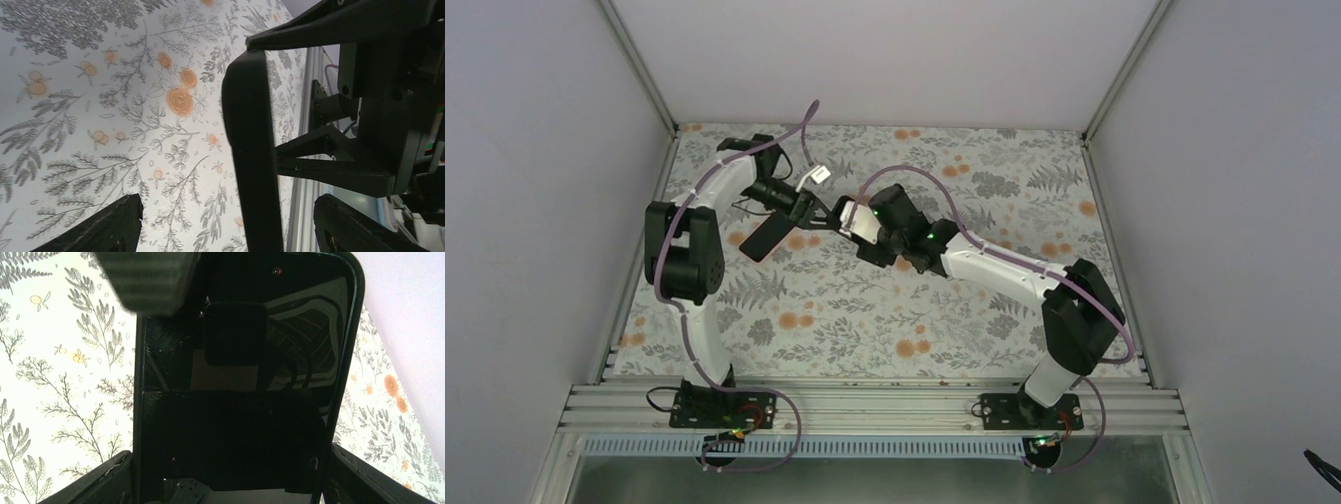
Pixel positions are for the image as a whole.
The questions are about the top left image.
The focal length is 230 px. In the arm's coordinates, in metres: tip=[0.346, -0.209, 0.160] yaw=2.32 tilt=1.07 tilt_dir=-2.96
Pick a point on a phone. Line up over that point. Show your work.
Phone: at (252, 157)
Spot straight below the gripper: (108, 214)
Error right in the picture ≈ -0.024 m (as if seen from straight overhead; perspective puts the point's pixel right of the landing spot)
Error up in the picture ≈ 0.011 m
Picture right, in the arm's axes = (cos(yaw), sin(yaw)) = (cos(2.32), sin(2.32)) = (-0.681, 0.732)
Picture up, in the arm's axes = (-sin(yaw), cos(yaw)) = (-0.732, -0.681)
Move = error right × picture right + error up × picture up = -0.024 × (-0.681, 0.732) + 0.011 × (-0.732, -0.681) = (0.008, -0.025) m
New position = tip + move = (0.346, -0.209) + (0.008, -0.025) = (0.354, -0.234) m
Distance to move = √(0.008² + (-0.025)²) = 0.026 m
Lined up to begin with (within 0.02 m)? 0.026 ≥ 0.02, so no
